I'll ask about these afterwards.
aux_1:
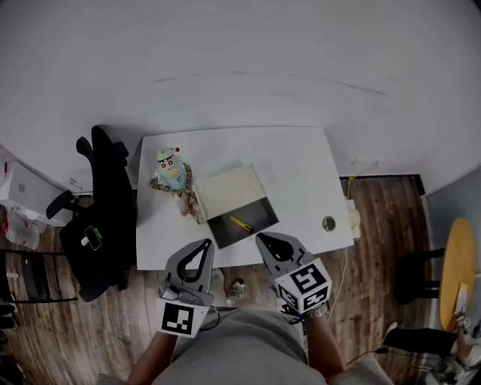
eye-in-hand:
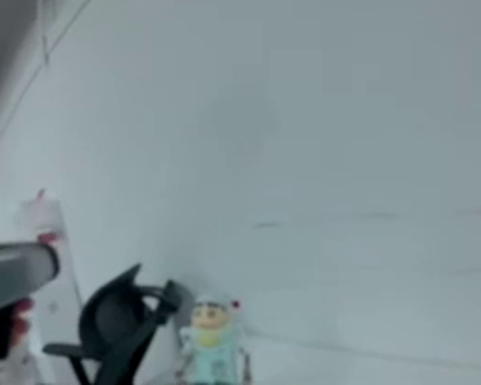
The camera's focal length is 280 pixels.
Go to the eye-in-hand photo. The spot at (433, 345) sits 485 mm from the camera.
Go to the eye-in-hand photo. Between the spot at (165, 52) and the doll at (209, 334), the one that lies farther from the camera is the spot at (165, 52).
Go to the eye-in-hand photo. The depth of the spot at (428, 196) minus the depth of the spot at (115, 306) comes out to -84 mm.
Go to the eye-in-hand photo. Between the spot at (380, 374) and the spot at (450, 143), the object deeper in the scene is the spot at (380, 374).
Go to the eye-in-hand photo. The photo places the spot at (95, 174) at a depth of 1117 mm.
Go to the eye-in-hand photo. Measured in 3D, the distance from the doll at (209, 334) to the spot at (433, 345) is 484 mm.
